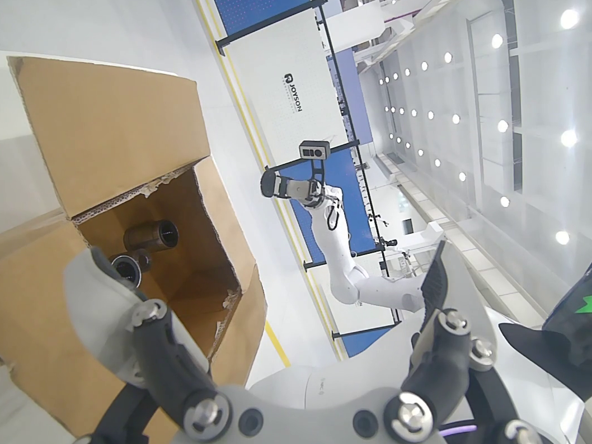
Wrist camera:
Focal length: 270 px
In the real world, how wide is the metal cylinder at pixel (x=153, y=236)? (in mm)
roughly 48 mm
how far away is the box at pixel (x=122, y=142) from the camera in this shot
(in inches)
roughly 10 in
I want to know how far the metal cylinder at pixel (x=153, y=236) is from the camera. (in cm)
roughly 42 cm
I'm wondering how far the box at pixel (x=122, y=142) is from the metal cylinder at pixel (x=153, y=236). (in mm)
roughly 196 mm
